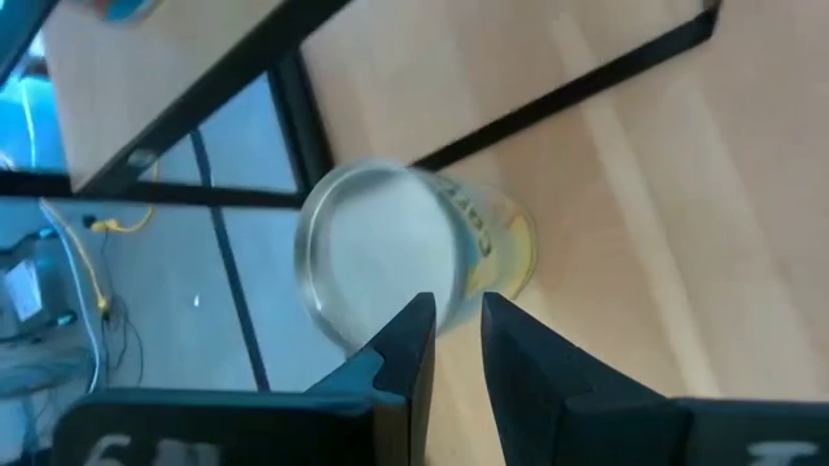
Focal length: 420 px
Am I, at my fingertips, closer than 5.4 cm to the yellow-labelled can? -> Yes.
